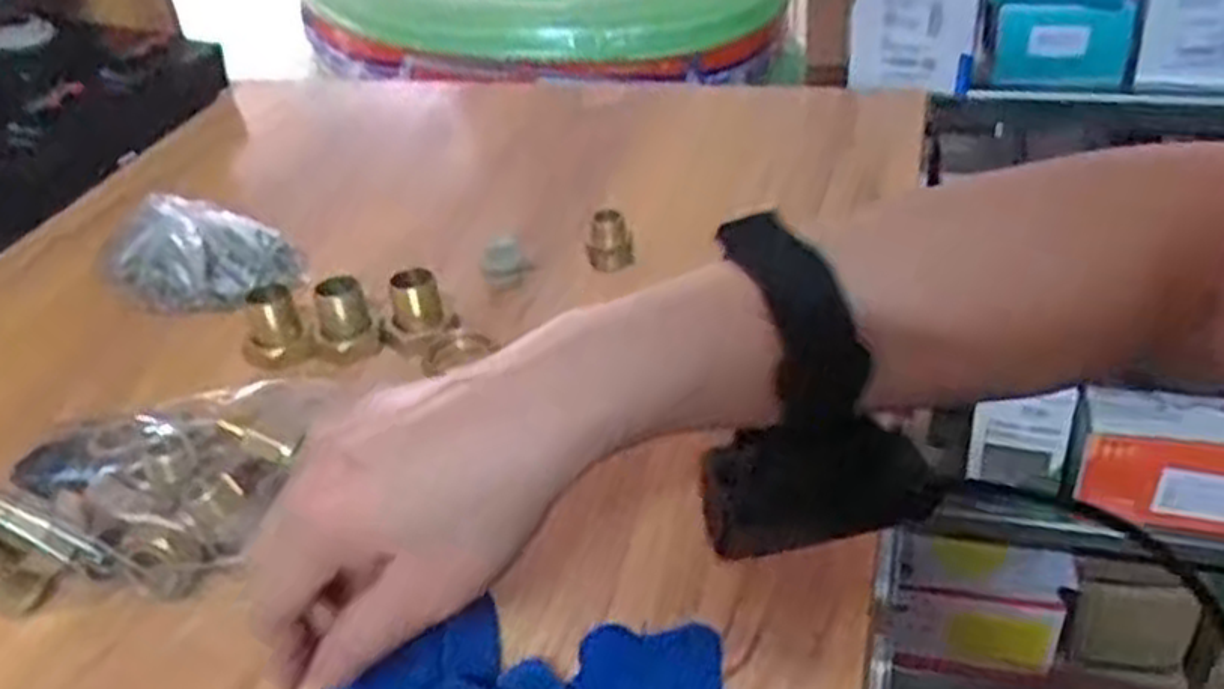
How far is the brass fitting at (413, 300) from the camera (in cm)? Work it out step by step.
Opposite edges: (417, 267), (417, 334)
True size ≈ 3.4 cm
Size in the image = 334 - 267 = 67 px
Focal length ≈ 1060 px
Depth = focal length · true size / size in the image = 1060 · 3.4 / 67 = 53.8 cm
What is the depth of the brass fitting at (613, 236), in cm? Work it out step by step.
Opposite edges: (609, 208), (609, 273)
True size ≈ 3.7 cm
Size in the image = 273 - 208 = 65 px
Depth = focal length · true size / size in the image = 1060 · 3.7 / 65 = 60.3 cm
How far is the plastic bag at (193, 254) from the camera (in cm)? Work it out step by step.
Opposite edges: (122, 225), (300, 285)
True size ≈ 10.8 cm
Size in the image = √((300 - 122)² + (285 - 225)²) = 188 px
Depth = focal length · true size / size in the image = 1060 · 10.8 / 188 = 60.9 cm
